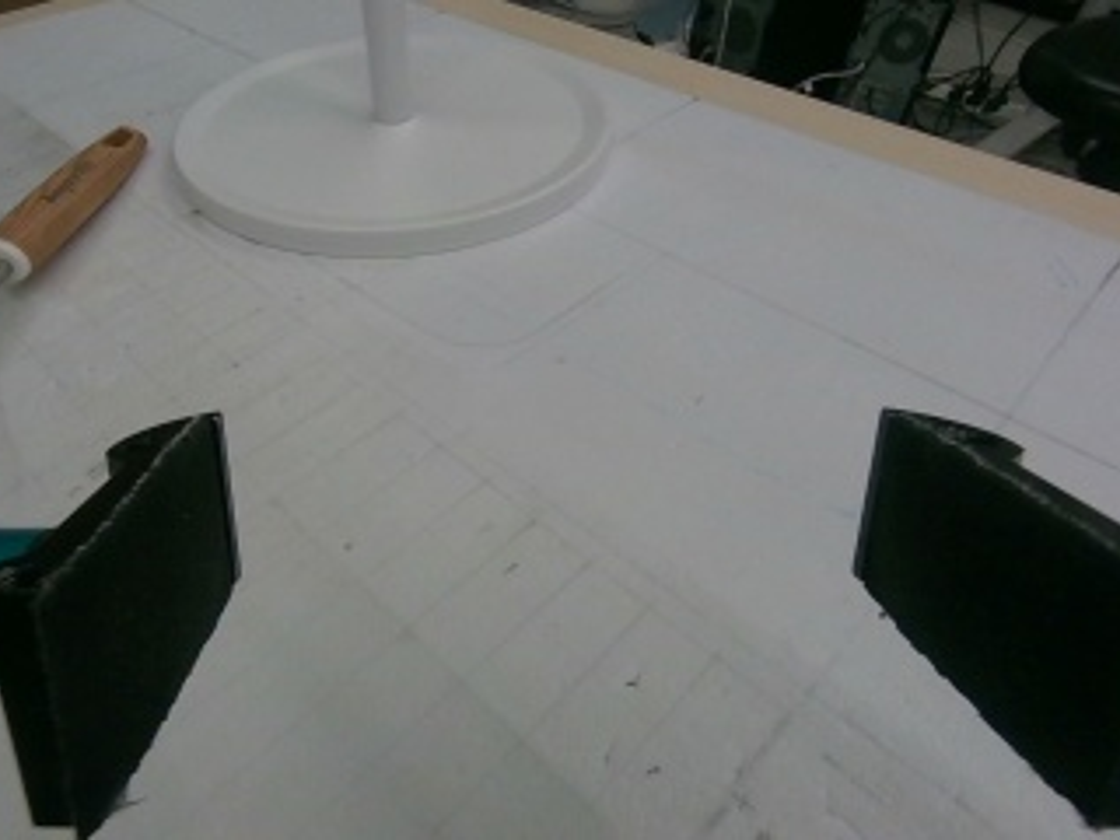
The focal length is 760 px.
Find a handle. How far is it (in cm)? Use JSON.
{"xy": [47, 218], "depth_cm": 29.1}
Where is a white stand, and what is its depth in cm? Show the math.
Pixel: (334, 169)
Edge pixels: (180, 127), (607, 127)
Apparent size = 607 - 180 = 427 px
Actual size: about 20.3 cm
Depth = focal length * actual size / apparent size = 760 * 20.3 / 427 = 36.1 cm
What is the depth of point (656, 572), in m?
0.196
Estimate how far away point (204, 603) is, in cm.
8.6
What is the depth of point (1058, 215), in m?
0.309
